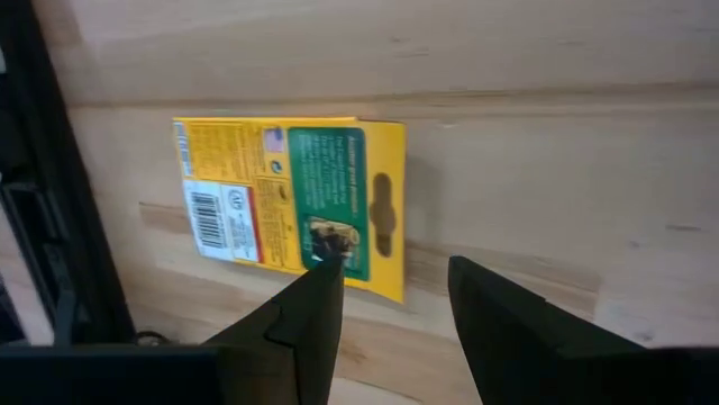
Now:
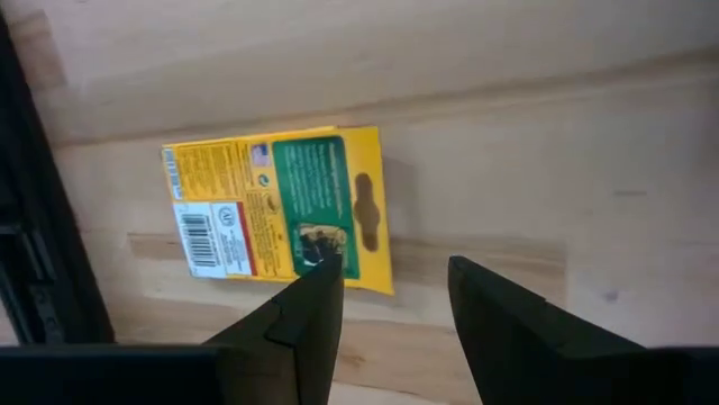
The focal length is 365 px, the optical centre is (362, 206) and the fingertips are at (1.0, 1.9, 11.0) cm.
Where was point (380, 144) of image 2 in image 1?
[405, 143]
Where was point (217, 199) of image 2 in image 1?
[227, 181]
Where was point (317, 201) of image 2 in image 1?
[331, 196]
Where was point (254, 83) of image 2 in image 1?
[272, 60]
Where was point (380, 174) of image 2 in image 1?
[401, 176]
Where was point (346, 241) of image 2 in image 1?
[358, 241]
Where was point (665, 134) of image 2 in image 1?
out of view
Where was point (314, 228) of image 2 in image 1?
[325, 224]
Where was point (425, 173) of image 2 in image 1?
[451, 178]
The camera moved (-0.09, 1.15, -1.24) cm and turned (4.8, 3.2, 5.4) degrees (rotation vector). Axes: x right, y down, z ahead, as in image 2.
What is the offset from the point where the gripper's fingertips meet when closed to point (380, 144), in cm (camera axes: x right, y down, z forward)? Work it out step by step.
In image 1: (405, 143)
Lens distortion: small
With the camera's turn undone = (405, 143) rotated by (-4.8, -3.2, -5.4) degrees = (380, 172)
Disparity in y = 172 - 144 = 28 px
Pixels from centre = 172 - 206 = -34 px
Depth = (focal length * move down - pixels from centre * move ahead) / disparity = (365 * 1.15 - (-34) * (-1.24)) / 28 = (419.75 - 42.16) / 28 = 377.59 / 28 = 13.5 cm
Right of the camera = (x - centre x) * depth / focal length = (380 - 362) * 13.5 / 365 = 0.7 cm
Down from the camera = (y - centre y) * depth / focal length = (144 - 206) * 13.5 / 365 = -2.3 cm
Offset = (right, down, depth) - fingertips = (0.7, -2.3, 13.5) - (1.0, 1.9, 11.0) = (-0.3, -4.2, 2.5) cm
Between the fingers? no
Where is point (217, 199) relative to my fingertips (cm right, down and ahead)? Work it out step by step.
In image 1: (227, 181)
Lens distortion: small
With the camera's turn undone = (227, 181) rotated by (-4.8, -3.2, -5.4) degrees = (203, 225)
Disparity in y = 225 - 199 = 26 px
Pixels from centre = 225 - 206 = 19 px
Depth = (focal length * move down - pixels from centre * move ahead) / disparity = (365 * 1.15 - 19 * (-1.24)) / 26 = (419.75 - (-23.56)) / 26 = 443.31 / 26 = 17.1 cm
Right of the camera = (x - centre x) * depth / focal length = (217 - 362) * 17.1 / 365 = -6.8 cm
Down from the camera = (y - centre y) * depth / focal length = (199 - 206) * 17.1 / 365 = -0.3 cm
Offset = (right, down, depth) - fingertips = (-6.8, -0.3, 17.1) - (1.0, 1.9, 11.0) = (-7.8, -2.2, 6.1) cm
Between the fingers? no
